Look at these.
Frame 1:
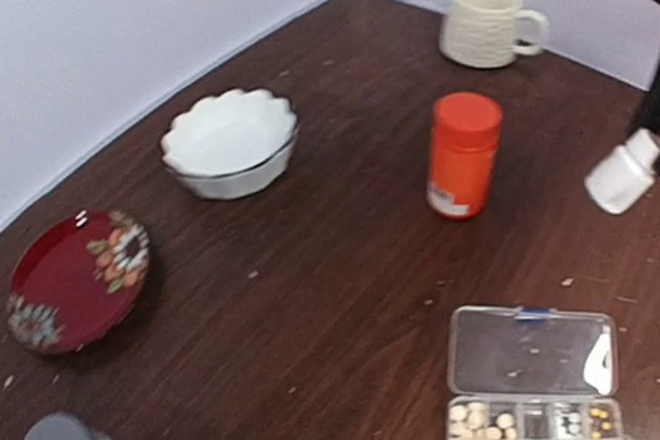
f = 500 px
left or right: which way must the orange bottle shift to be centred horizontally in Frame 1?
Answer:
left
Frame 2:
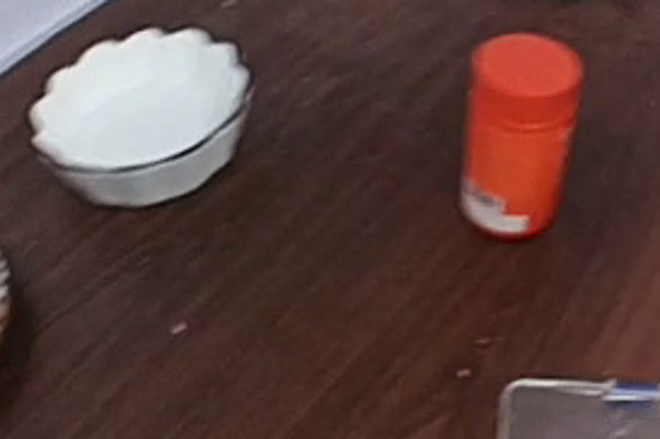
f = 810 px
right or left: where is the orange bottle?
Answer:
right
